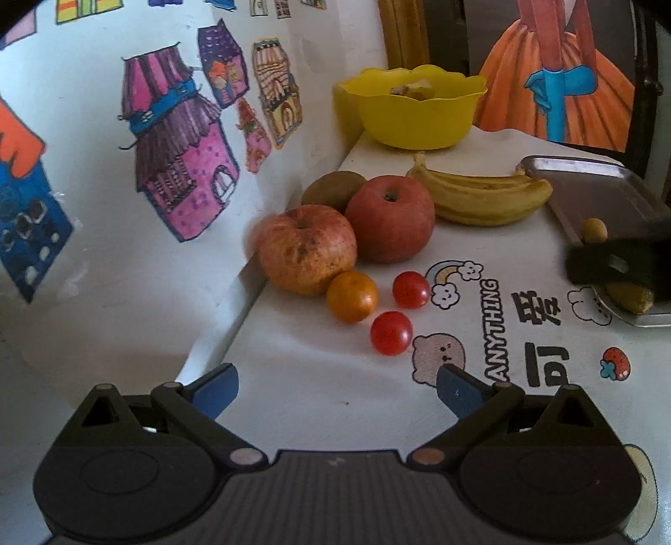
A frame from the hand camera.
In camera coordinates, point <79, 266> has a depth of 4 inches.
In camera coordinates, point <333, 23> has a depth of 14 inches.
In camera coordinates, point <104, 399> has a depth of 3 inches.
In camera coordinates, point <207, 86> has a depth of 6 inches.
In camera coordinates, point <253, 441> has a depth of 6 inches.
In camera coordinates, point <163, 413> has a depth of 3 inches.
